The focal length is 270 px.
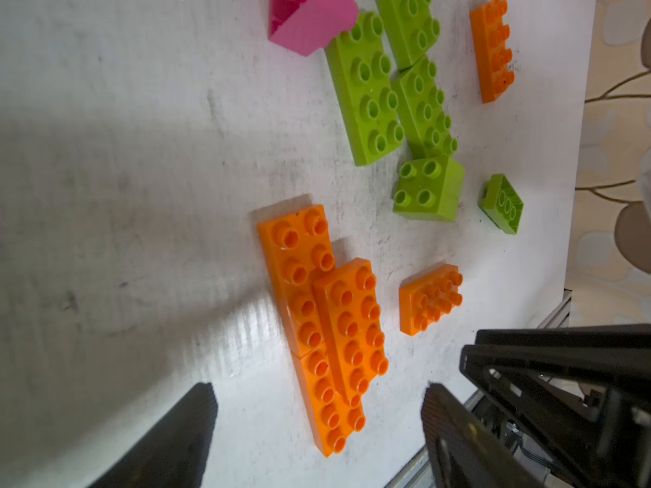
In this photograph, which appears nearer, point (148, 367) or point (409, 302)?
point (148, 367)

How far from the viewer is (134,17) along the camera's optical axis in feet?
0.278

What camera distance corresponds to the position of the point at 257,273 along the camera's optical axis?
0.398 ft

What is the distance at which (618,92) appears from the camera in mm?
454

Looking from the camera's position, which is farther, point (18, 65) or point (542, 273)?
point (542, 273)

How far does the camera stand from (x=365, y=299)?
0.457 feet

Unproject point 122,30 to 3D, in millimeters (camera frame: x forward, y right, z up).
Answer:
(83, -63, 62)

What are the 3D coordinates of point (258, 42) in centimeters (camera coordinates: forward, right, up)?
(11.0, -2.7, 7.6)

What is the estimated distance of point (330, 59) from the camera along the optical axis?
0.425 ft

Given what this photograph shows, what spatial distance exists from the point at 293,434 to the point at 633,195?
632mm

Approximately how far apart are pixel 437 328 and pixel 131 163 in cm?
22.7

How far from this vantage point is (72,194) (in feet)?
0.264

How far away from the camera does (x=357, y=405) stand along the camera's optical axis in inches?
6.04

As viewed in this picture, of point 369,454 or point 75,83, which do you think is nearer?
point 75,83

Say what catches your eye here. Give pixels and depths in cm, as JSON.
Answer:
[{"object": "orange lego assembly", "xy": [328, 320], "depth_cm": 12.9}]

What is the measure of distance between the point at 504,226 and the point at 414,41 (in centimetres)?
18.7

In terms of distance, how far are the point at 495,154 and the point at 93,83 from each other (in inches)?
11.33

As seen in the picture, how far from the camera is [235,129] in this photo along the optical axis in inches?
4.26
